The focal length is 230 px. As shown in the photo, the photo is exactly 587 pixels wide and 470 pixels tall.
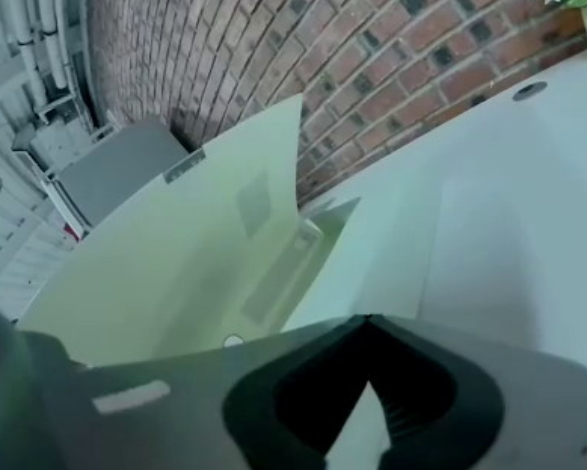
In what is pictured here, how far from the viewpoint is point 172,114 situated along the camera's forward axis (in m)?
0.984

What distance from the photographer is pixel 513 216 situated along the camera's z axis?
0.406ft

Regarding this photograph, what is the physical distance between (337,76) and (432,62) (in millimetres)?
218

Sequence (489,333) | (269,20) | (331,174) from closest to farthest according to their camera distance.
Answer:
(489,333) < (269,20) < (331,174)

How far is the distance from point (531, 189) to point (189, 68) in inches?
39.50

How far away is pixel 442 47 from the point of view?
0.872ft

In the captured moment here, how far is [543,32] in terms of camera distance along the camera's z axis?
5.01 inches

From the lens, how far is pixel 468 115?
0.288m

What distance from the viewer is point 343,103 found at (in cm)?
48.4

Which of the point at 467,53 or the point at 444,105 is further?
the point at 444,105

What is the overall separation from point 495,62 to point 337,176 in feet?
1.691

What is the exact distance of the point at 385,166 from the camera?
46.6cm

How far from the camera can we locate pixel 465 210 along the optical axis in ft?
0.582

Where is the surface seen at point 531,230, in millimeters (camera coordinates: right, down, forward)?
(165, 3, 104)

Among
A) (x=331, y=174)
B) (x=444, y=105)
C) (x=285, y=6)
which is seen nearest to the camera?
(x=444, y=105)

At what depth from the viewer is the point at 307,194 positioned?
83.4 cm

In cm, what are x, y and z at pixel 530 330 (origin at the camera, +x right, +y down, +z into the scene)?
(12.3, 6.0, 7.8)

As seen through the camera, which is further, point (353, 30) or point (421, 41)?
point (353, 30)

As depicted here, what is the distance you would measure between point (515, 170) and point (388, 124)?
1.211 feet

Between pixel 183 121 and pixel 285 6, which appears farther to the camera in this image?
pixel 183 121

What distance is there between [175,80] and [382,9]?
846 mm

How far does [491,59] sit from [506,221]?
357mm

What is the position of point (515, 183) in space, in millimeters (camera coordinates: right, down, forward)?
(196, -42, 136)
